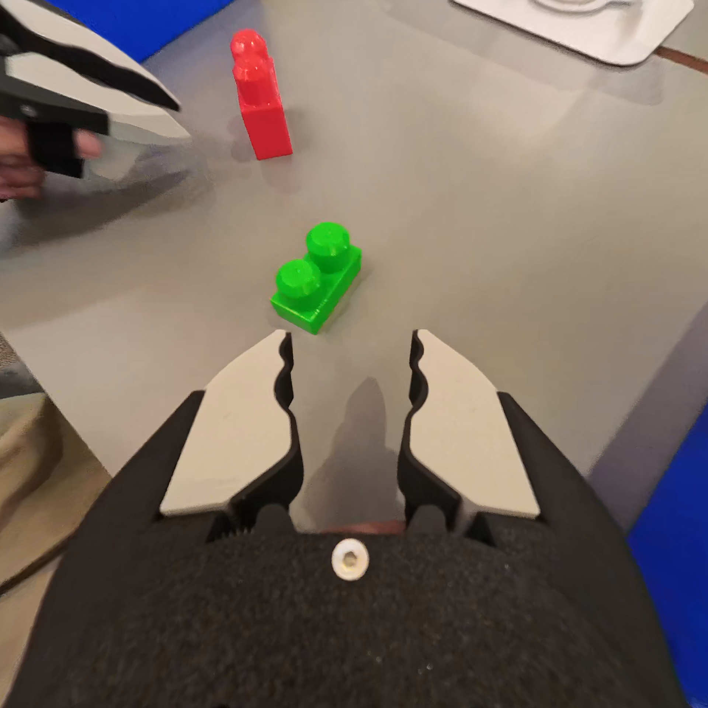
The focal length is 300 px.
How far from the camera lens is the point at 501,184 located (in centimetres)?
24.2

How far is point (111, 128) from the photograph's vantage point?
18.7 cm

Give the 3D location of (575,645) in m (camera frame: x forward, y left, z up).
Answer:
(0.041, -0.030, -0.040)

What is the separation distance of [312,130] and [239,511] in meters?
0.313

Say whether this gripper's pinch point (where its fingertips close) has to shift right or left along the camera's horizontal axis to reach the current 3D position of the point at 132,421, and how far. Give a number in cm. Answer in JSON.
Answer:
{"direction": "left", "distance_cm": 13.4}

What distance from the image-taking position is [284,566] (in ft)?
0.158

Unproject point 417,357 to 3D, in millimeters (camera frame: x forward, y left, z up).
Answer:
(116, -25, -2)

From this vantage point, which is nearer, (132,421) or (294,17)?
(132,421)

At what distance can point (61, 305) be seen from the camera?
0.210 meters

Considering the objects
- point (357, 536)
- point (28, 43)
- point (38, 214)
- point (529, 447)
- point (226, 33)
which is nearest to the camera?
point (357, 536)

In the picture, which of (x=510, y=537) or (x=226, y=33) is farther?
(x=226, y=33)

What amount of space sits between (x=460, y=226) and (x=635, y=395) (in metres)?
0.159

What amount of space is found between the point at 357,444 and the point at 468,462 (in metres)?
0.111

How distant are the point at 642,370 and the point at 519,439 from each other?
17.7 cm

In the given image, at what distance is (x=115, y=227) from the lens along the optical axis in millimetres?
234

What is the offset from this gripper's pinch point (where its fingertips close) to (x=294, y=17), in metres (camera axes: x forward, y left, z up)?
(0.190, 0.067, 0.369)

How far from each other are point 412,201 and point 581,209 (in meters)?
0.131

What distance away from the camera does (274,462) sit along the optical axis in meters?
0.069

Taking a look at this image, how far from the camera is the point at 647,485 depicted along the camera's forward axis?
0.163 m

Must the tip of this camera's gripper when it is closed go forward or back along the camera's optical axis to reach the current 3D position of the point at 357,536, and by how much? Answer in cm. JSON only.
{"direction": "back", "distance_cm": 9.1}

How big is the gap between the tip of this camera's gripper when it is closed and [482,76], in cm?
32.6

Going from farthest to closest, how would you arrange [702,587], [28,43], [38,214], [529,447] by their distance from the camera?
[38,214] → [28,43] → [702,587] → [529,447]

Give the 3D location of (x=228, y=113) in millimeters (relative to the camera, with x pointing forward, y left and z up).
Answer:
(279, 118, 226)

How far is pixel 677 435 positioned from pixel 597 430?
0.147ft

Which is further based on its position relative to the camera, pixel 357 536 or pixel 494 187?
pixel 494 187

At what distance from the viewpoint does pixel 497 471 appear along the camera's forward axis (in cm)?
6.8

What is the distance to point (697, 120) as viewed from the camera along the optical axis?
0.262 m
